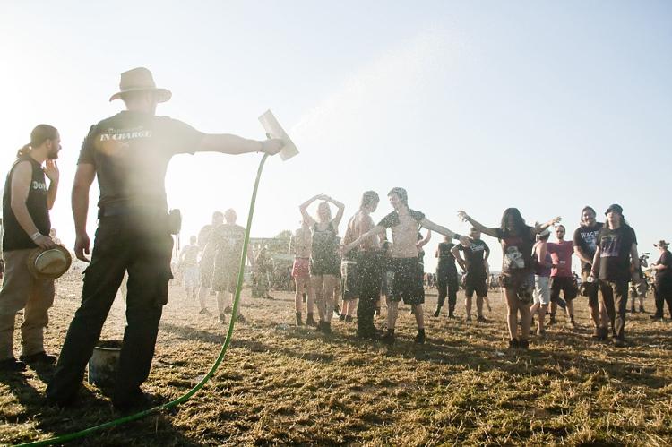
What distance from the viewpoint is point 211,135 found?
291 centimetres

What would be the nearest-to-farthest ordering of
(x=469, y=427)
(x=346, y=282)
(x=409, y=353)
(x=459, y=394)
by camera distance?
(x=469, y=427)
(x=459, y=394)
(x=409, y=353)
(x=346, y=282)

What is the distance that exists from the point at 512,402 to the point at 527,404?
0.11 m

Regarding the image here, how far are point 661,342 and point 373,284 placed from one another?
16.0 ft

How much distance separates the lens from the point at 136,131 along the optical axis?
2787 millimetres

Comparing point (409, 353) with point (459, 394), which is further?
point (409, 353)

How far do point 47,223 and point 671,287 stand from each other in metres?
13.2

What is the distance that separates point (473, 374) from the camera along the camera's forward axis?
4141 millimetres

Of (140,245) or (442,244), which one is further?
(442,244)

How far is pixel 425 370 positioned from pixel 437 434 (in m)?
1.73

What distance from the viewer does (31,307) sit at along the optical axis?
395 cm

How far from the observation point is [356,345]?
5668 millimetres

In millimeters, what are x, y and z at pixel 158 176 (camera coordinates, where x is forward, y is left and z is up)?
(2826, 1253, 328)

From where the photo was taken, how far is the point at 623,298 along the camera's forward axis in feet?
20.8

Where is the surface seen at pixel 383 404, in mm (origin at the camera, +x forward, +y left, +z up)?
(3189, -381, -1438)

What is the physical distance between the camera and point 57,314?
25.4ft

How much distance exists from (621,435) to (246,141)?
3231 mm

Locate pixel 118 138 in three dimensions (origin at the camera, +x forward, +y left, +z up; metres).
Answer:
(2.78, 1.50, 0.59)

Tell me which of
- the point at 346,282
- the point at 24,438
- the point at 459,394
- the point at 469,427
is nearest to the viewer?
the point at 24,438

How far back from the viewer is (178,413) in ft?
9.23

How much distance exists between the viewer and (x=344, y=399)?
3.25m

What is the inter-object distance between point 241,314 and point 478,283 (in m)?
5.50

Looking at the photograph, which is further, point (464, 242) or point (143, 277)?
point (464, 242)
